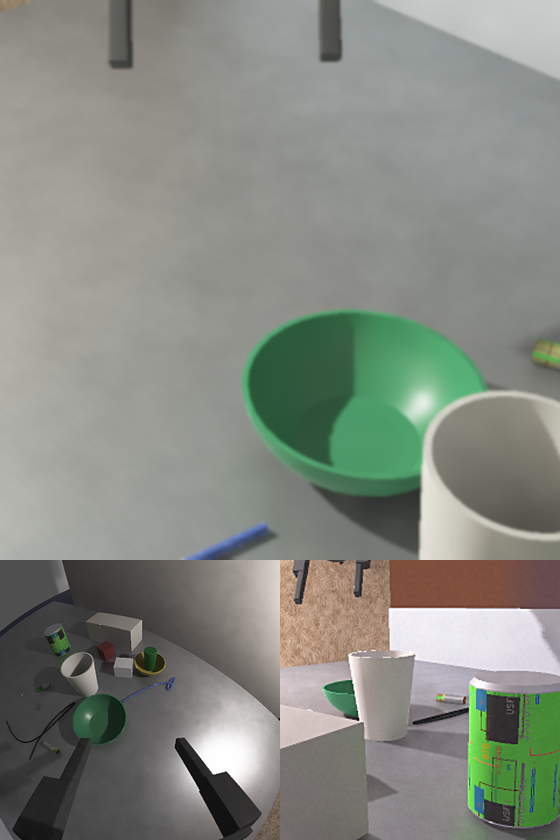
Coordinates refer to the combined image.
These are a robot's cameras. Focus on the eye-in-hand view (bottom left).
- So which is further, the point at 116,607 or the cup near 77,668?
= point at 116,607
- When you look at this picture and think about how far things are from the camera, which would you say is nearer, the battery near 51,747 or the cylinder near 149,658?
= battery
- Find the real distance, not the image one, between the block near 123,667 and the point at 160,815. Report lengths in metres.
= 0.378
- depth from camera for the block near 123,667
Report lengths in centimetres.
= 38.7
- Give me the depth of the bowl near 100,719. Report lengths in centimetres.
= 35.1
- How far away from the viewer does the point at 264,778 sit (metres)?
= 0.264
